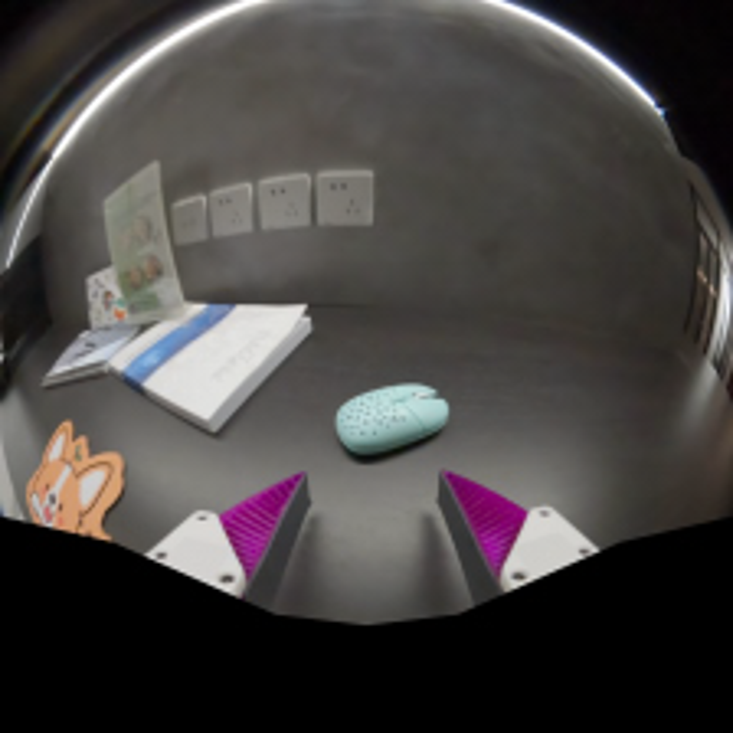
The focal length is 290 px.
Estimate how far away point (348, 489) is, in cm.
21.3
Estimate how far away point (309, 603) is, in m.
0.132
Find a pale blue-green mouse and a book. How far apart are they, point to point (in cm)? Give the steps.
Pale blue-green mouse: at (381, 420), depth: about 23.6 cm
Book: at (201, 364), depth: about 31.2 cm
Difference in the image plane: about 22.2 cm
Depth difference = 31.2 - 23.6 = 7.6 cm
Straight-line distance = sqrt(difference in the image plane^2 + depth difference^2) = sqrt(22.2^2 + 7.6^2) = 23.5 cm
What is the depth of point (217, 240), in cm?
43.9
